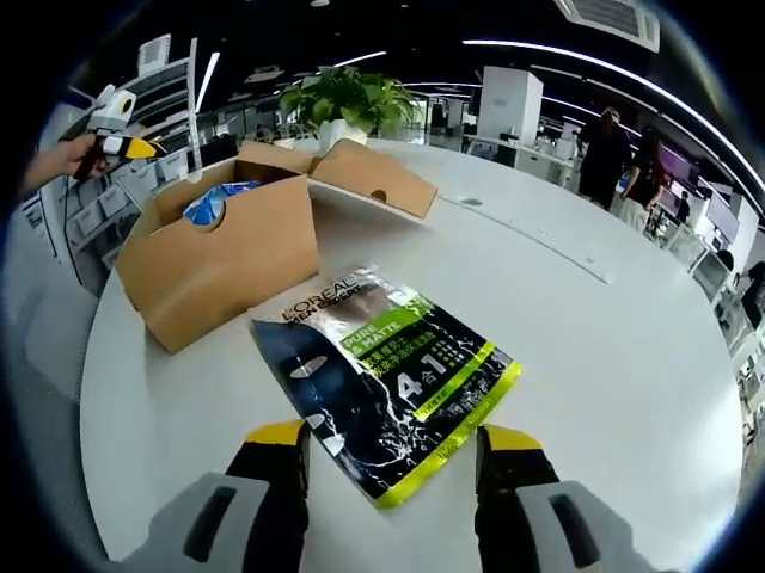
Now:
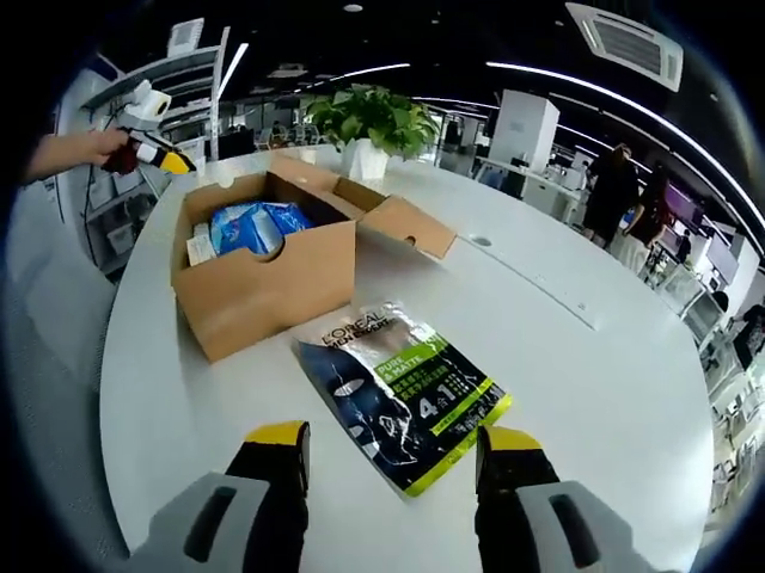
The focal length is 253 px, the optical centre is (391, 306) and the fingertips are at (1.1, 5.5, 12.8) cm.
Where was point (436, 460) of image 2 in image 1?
[424, 454]
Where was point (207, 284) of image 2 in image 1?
[148, 264]
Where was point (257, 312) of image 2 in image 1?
[209, 290]
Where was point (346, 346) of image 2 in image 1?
[308, 320]
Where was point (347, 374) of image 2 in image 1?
[307, 351]
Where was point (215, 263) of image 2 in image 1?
[153, 239]
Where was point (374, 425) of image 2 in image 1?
[338, 412]
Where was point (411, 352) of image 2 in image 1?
[387, 319]
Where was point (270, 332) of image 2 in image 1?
[230, 314]
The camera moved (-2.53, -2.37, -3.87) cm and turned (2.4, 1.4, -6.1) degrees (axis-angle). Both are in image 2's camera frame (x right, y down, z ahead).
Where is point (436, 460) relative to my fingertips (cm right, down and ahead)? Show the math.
Same point in image 1: (424, 454)
Lens distortion: too large to triangulate
Depth: about 14.4 cm
Right of the camera: about 3.0 cm
Down from the camera: about 10.2 cm
From the fingertips = (right, down, depth) - fingertips = (3.0, 10.2, 14.4) - (1.1, 5.5, 12.8) = (1.9, 4.7, 1.6) cm
Between the fingers? no
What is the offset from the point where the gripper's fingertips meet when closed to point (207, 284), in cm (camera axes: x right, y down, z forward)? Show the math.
Same point in image 1: (148, 264)
Lens distortion: too large to triangulate
Depth: about 13.9 cm
Right of the camera: about -12.6 cm
Down from the camera: about -1.5 cm
From the fingertips = (right, down, depth) - fingertips = (-12.6, -1.5, 13.9) - (1.1, 5.5, 12.8) = (-13.7, -7.0, 1.1) cm
Between the fingers? no
